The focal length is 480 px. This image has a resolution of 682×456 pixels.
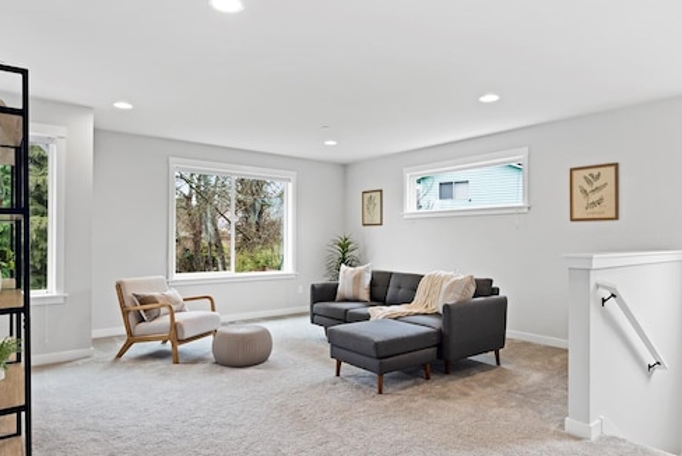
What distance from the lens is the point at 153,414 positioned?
10.7 feet

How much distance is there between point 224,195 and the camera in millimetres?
7048

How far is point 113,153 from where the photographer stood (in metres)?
5.96

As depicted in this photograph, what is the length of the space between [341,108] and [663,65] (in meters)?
2.72

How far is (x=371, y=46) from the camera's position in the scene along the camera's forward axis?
333cm

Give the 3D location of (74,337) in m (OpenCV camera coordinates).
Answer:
(-2.63, 1.09, 4.74)

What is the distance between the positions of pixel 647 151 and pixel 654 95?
1.72 ft

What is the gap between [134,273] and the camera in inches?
239

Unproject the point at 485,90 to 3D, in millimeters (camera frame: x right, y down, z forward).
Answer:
(1276, -1207, 4241)

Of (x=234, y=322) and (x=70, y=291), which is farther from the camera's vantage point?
(x=234, y=322)

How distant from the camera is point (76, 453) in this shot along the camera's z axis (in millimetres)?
2659

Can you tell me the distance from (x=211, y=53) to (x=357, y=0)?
129cm

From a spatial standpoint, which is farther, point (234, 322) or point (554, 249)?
point (234, 322)

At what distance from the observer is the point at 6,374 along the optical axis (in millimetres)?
2281

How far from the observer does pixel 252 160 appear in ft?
23.6

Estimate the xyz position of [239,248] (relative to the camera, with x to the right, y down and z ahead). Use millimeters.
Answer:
(-1511, 309, 7183)

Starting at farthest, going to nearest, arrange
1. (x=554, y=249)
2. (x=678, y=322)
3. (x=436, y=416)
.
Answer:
(x=554, y=249) → (x=678, y=322) → (x=436, y=416)

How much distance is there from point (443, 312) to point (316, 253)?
13.4ft

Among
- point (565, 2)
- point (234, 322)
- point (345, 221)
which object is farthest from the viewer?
point (345, 221)

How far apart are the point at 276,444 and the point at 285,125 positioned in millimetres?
3722

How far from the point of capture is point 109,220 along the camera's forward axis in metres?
5.89

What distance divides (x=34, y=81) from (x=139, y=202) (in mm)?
2221
